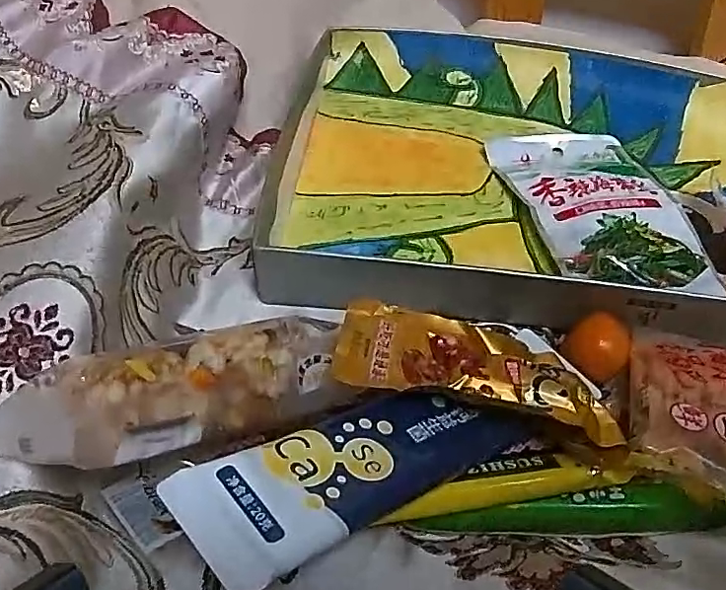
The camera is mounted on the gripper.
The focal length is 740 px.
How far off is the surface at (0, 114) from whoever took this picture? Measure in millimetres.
around 374 millimetres
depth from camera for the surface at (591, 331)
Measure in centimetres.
around 31.3 centimetres
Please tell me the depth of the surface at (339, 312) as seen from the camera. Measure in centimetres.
around 34.5 centimetres
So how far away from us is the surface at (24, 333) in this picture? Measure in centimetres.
around 23.9 centimetres
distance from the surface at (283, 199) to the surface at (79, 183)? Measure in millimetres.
around 118 millimetres
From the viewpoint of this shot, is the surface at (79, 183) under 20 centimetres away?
no
